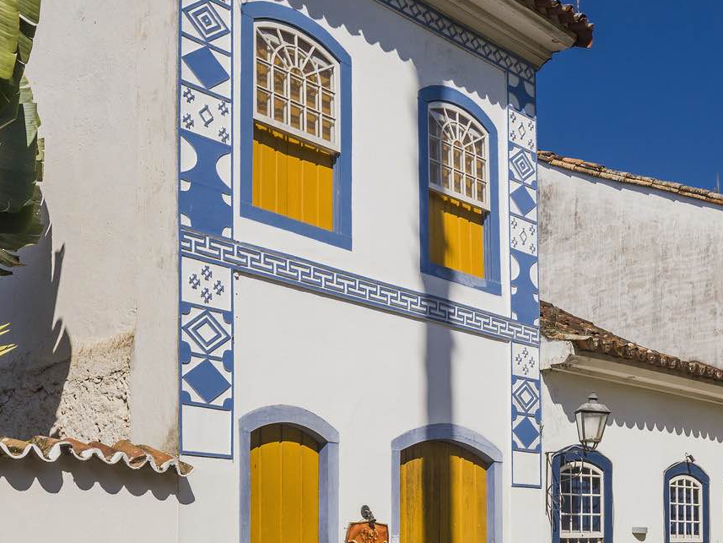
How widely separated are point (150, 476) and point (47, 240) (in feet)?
7.77

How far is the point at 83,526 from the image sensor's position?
25.0 ft

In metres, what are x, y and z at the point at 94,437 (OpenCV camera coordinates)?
(-1.75, 1.10, 8.79)

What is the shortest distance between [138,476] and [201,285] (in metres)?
1.28

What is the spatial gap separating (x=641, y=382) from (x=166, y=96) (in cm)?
624

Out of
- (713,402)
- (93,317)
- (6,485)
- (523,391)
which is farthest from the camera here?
(713,402)

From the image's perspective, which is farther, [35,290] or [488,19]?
[488,19]

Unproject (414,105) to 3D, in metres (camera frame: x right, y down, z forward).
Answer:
(0.44, -1.34, 10.58)

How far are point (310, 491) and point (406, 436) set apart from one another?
114 cm

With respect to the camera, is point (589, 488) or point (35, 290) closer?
point (35, 290)

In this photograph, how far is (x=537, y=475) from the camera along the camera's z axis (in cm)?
1141

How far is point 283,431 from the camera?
897cm

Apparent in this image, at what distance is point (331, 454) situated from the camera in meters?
9.26

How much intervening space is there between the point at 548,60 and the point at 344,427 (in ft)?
15.1

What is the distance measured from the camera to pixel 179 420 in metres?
8.14

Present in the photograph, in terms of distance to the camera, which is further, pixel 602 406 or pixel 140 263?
pixel 602 406

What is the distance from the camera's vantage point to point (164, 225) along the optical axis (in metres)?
8.44

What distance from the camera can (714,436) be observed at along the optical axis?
46.1 feet

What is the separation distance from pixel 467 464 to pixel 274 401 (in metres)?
2.49

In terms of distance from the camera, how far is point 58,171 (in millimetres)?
9616

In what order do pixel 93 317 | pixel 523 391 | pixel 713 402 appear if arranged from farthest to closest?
pixel 713 402
pixel 523 391
pixel 93 317

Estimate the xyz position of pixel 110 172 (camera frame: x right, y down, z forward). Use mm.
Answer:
(-1679, -663, 9078)

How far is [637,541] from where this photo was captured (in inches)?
499
